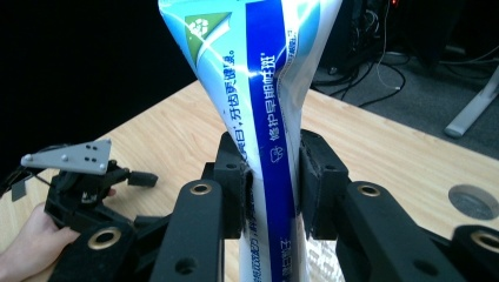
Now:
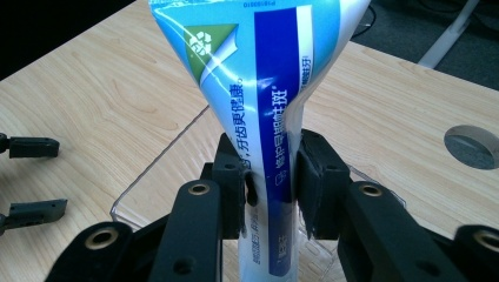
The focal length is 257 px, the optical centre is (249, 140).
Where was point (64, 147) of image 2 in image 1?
[159, 181]
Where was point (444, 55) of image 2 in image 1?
[476, 119]
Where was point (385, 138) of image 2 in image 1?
[400, 190]
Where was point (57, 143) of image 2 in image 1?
[156, 177]
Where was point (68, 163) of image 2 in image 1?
[162, 192]
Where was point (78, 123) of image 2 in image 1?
[167, 164]
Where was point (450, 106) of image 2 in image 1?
[454, 169]
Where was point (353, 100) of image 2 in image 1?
[375, 160]
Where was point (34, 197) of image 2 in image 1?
[139, 215]
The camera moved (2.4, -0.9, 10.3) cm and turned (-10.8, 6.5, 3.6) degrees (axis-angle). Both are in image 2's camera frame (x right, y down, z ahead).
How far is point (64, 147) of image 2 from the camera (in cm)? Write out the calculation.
Same point in image 1: (159, 181)
Lens distortion: small
Corrected for the turn = (159, 181) rotated by (10.8, -6.5, -3.6) degrees = (128, 140)
Disparity in x = 128 - 64 = 64 px
Pixels from centre = 128 - 249 = -121 px
Depth = (focal length · move right - pixels from centre · move ahead) / disparity = (257 · 2.4 - (-121) · 10.3) / 64 = (616.8 - (-1246.3)) / 64 = 1863.1 / 64 = 29.1 cm
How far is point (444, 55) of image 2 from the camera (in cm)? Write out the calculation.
Same point in image 1: (476, 119)
Lens distortion: small
Corrected for the turn = (476, 119) rotated by (10.8, -6.5, -3.6) degrees = (433, 60)
Disparity in x = 433 - 444 = -11 px
Pixels from centre = 433 - 249 = 184 px
Depth = (focal length · move right - pixels from centre · move ahead) / disparity = (257 · 2.4 - 184 · 10.3) / (-11) = (616.8 - 1895.2) / (-11) = -1278.4 / (-11) = 116.2 cm
